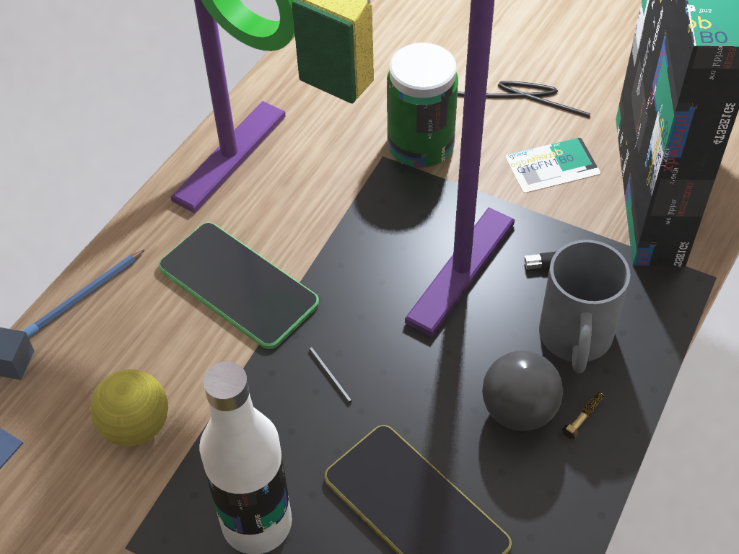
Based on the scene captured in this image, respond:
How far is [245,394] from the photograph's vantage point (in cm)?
81.0

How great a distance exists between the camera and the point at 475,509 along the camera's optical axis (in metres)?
0.986

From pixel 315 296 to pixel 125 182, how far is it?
4.603ft

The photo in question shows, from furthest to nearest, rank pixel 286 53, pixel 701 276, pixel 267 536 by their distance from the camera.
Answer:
pixel 286 53 → pixel 701 276 → pixel 267 536

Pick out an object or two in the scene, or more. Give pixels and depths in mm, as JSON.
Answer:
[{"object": "mug", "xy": [578, 317], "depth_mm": 1023}, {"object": "ball", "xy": [129, 407], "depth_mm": 989}]

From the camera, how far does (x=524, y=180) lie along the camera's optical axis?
3.970 ft

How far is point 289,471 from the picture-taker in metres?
1.019

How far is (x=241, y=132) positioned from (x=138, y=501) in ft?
1.392

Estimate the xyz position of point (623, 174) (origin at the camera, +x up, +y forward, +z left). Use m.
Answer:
(0.105, 1.206, -0.262)

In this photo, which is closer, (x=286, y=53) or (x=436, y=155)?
(x=436, y=155)

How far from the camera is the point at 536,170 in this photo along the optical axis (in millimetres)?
1218

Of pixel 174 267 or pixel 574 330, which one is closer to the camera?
pixel 574 330

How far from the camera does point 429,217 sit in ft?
3.884

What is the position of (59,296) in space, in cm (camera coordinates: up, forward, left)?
(-1.9, 113.4, 30.1)

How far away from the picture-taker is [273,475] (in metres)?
0.885

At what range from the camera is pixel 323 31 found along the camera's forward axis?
3.094 ft

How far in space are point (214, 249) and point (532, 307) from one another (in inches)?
12.45

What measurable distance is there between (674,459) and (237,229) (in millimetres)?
1141
